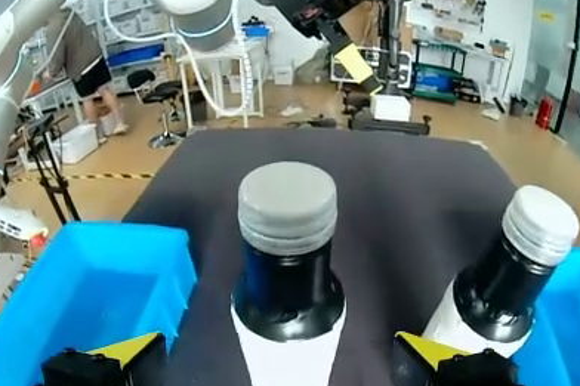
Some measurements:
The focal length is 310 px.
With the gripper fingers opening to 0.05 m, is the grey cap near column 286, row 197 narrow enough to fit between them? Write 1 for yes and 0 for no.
1
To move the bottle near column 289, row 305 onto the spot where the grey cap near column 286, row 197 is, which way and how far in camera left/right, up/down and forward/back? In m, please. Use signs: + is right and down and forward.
[-0.001, -0.046, -0.023]
